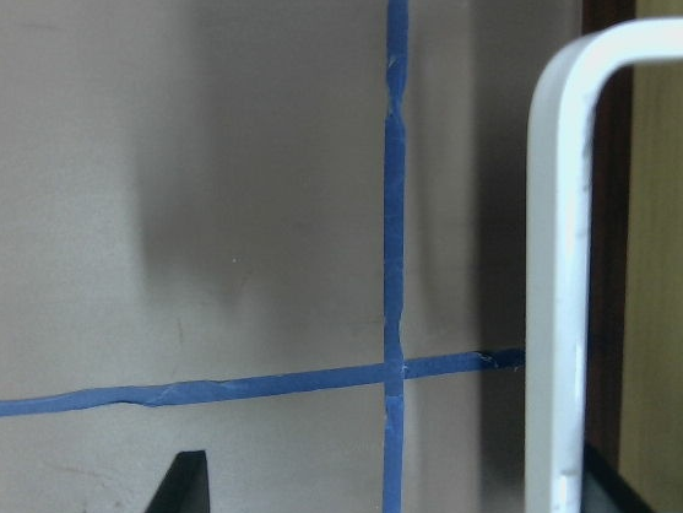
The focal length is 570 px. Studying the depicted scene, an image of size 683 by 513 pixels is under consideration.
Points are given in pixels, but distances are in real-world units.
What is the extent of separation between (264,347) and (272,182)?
0.254ft

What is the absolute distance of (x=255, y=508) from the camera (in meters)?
0.281

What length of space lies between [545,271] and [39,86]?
0.203 meters

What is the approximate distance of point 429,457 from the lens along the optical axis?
0.978 ft

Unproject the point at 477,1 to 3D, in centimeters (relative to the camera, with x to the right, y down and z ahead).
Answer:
(6.2, -11.7, 26.1)

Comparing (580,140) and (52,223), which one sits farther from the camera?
(52,223)

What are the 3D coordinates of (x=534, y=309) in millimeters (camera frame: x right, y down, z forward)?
(52, 14, 155)

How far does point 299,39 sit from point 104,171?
10.0cm

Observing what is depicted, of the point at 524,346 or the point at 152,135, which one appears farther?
the point at 524,346

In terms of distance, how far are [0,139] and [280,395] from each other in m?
0.163

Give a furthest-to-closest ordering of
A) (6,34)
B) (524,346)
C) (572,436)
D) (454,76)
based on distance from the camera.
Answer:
1. (524,346)
2. (454,76)
3. (6,34)
4. (572,436)

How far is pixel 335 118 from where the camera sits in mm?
256

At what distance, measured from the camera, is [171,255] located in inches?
9.81

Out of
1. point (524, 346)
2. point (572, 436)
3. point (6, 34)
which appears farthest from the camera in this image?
point (524, 346)

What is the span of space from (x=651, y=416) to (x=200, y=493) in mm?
134

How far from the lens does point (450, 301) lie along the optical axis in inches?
11.21

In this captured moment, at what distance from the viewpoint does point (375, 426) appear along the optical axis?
11.33 inches

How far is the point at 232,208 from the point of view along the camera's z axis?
252 millimetres

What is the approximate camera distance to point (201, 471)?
13.9cm

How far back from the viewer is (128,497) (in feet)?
0.866

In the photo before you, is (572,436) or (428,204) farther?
(428,204)

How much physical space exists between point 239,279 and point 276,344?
36 millimetres

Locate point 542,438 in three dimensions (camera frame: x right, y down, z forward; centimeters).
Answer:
(5.3, 4.8, 15.1)
